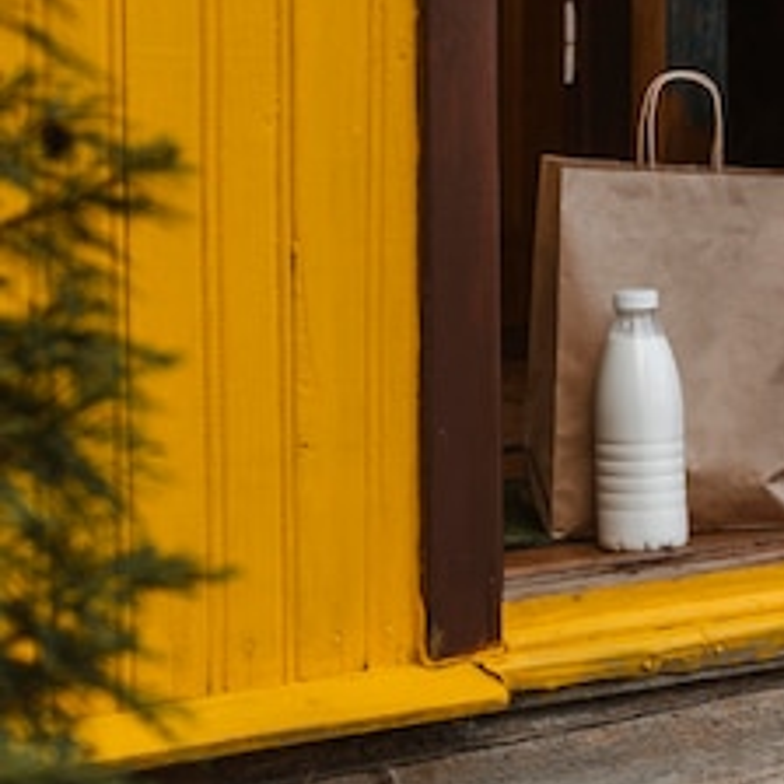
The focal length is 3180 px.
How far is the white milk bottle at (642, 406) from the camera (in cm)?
413.7
